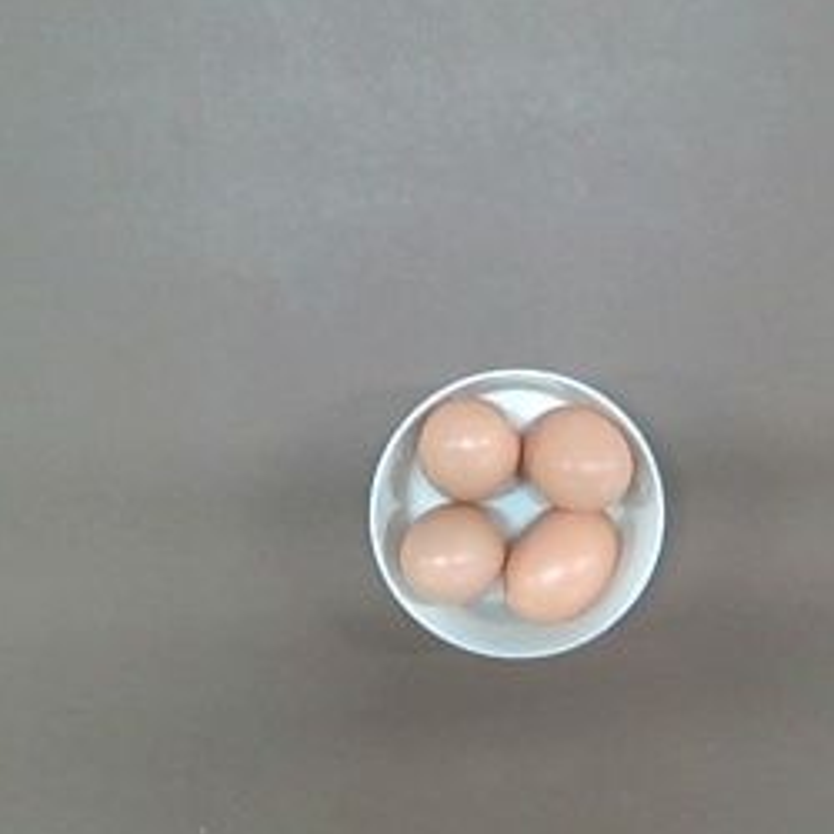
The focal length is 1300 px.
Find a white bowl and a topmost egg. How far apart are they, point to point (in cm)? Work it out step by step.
White bowl: at (478, 625), depth ≈ 53.5 cm
Topmost egg: at (465, 442), depth ≈ 51.2 cm
Gap across the image ≈ 7.6 cm
Depth gap = 53.5 - 51.2 = 2.3 cm
Straight-line distance = sqrt(gap across the image^2 + depth gap^2) = sqrt(7.6^2 + 2.3^2) = 7.9 cm
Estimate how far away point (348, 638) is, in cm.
57.5
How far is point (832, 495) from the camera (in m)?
0.573
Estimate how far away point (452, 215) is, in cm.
55.1
